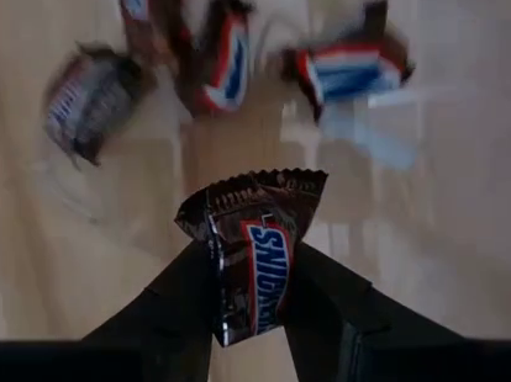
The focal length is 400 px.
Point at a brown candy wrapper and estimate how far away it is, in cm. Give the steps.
Position in the image: (247, 215)
Edge pixels: (243, 175), (285, 296)
Apparent size = √((285 − 243)² + (296 − 175)²) = 128 px
Actual size ≈ 3.1 cm
Distance from the camera = focal length × actual size ÷ apparent size = 400 × 3.1 ÷ 128 = 9.7 cm
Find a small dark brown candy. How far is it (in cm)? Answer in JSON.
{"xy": [212, 79], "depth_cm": 13.6}
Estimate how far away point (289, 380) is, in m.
0.180
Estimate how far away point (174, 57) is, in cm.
14.4
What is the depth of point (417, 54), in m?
0.153
